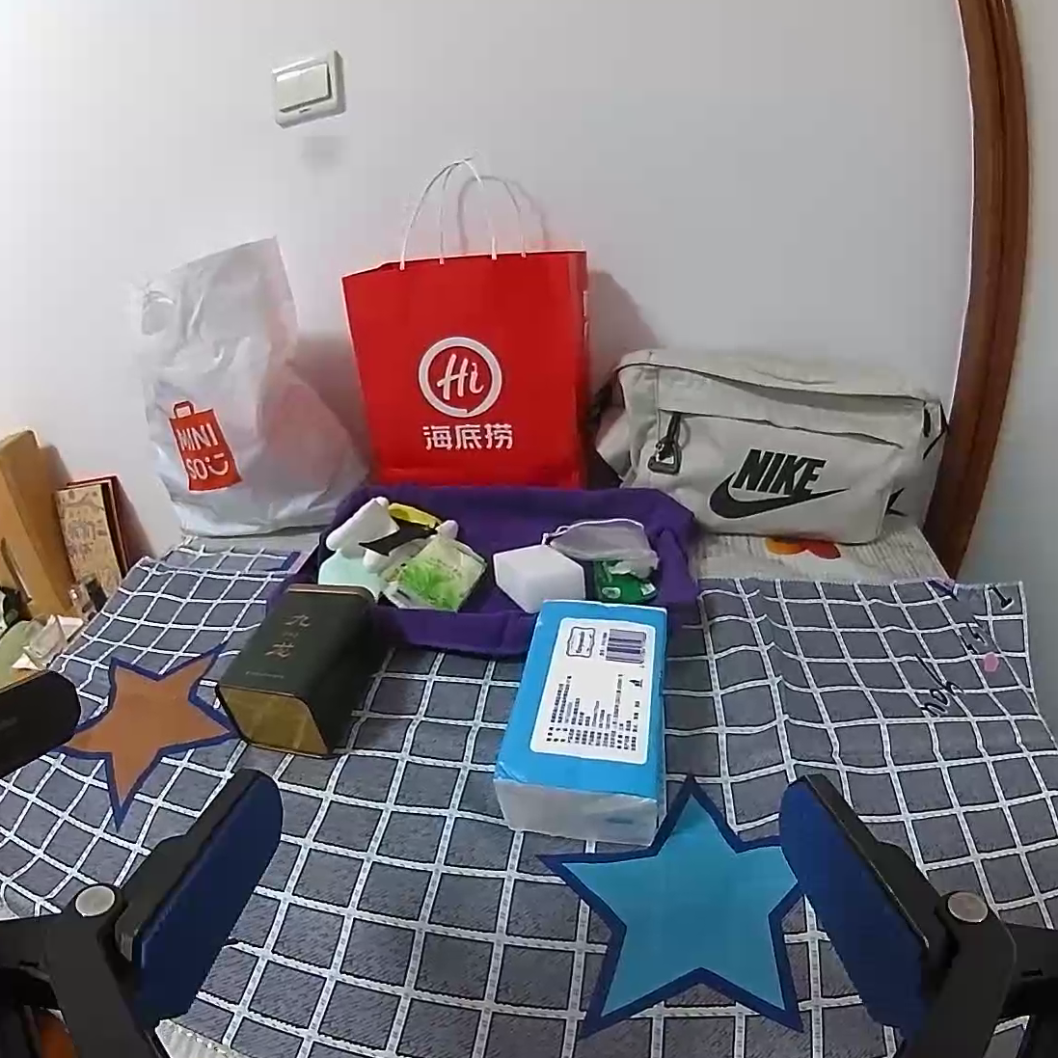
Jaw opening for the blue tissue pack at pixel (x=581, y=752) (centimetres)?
8.8
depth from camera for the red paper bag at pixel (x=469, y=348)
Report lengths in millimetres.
540
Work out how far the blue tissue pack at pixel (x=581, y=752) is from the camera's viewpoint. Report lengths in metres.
0.315
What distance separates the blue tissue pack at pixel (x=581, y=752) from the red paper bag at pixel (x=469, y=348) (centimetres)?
40.9
